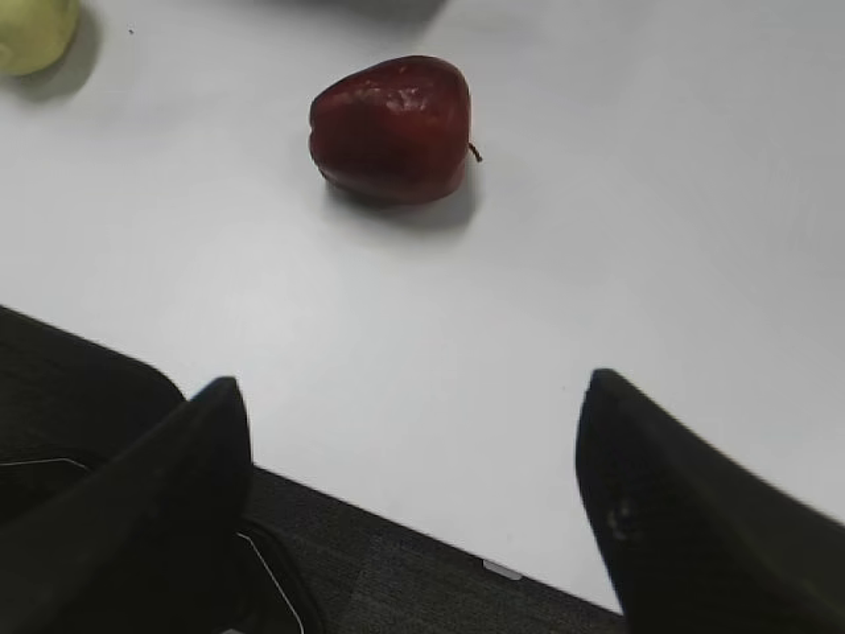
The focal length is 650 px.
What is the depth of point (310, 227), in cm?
34.2
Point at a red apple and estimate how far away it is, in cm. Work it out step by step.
Pixel: (390, 128)
Edge pixels: (309, 147), (470, 121)
Span in pixels = √((470 − 309)² + (147 − 121)²) = 163 px
Actual span ≈ 7.9 cm
Distance from the camera = focal length × actual span / span in pixels = 650 × 7.9 / 163 = 31.5 cm
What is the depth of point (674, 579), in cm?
8.3
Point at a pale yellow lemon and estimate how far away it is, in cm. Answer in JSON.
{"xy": [33, 29], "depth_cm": 32.6}
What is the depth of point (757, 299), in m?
0.344
